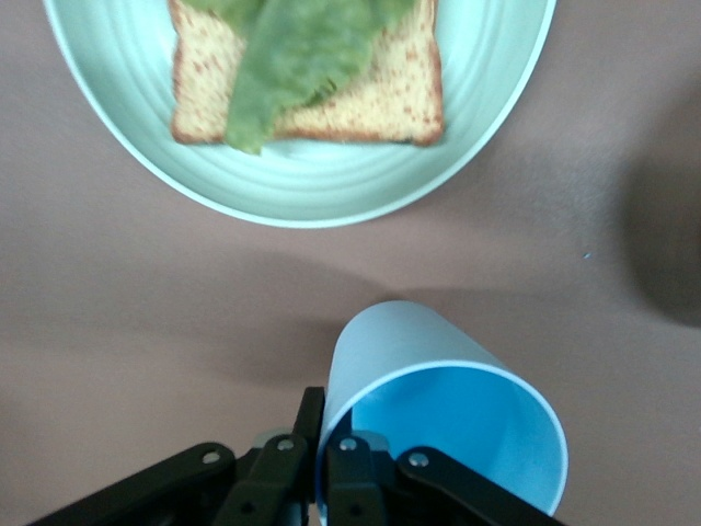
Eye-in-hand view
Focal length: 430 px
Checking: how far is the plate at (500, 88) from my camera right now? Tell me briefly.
It's 17.3 centimeters away.
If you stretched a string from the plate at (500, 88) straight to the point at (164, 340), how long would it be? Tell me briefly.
Just about 20.8 centimeters.
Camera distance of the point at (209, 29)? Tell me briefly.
I'd say 16.7 centimeters.
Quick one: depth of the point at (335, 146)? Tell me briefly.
The point at (335, 146) sits about 19.5 centimeters away.
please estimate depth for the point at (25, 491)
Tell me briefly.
Roughly 26.3 centimeters.
